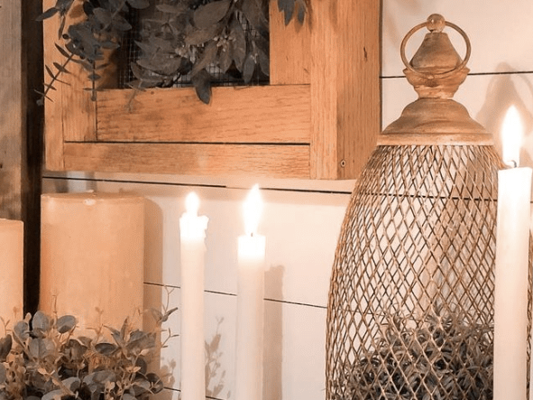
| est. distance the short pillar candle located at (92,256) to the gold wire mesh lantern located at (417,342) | 40 cm |
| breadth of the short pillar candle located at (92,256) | 9 cm |
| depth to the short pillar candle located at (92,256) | 134 cm |
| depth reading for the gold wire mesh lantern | 105 cm |
